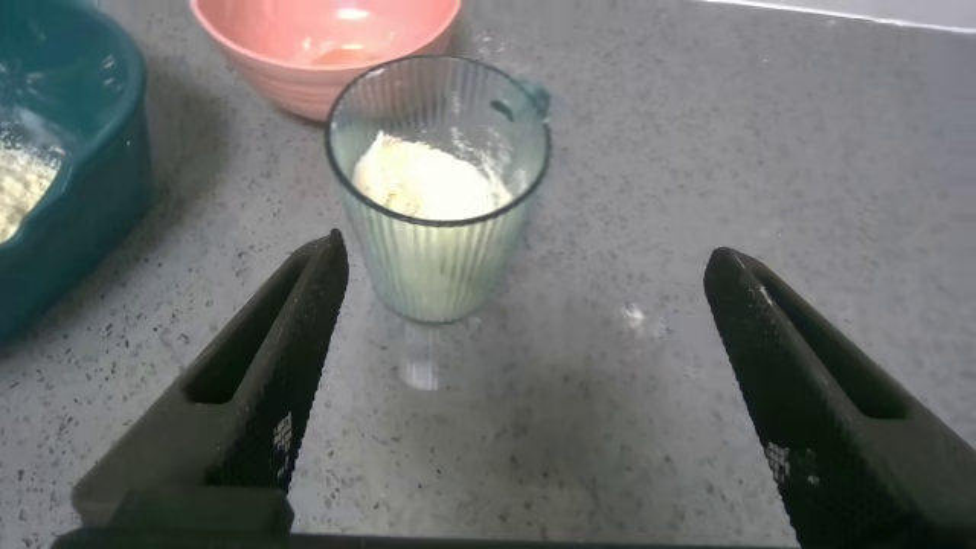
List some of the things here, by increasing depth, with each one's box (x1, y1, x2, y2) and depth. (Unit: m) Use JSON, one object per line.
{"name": "clear ribbed glass cup", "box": [326, 56, 551, 323], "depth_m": 0.201}
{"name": "white powder", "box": [354, 133, 512, 221], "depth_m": 0.232}
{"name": "teal container", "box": [0, 0, 152, 343], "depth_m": 0.264}
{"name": "pink bowl", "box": [191, 0, 461, 120], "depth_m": 0.335}

